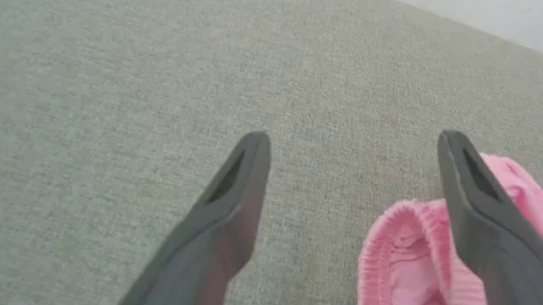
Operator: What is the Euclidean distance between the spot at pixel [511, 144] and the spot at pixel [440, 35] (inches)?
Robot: 5.4 in
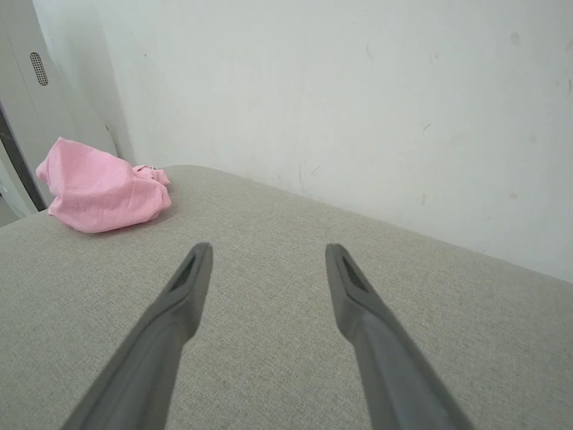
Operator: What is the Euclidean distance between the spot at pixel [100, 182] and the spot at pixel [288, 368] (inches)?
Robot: 13.0 in
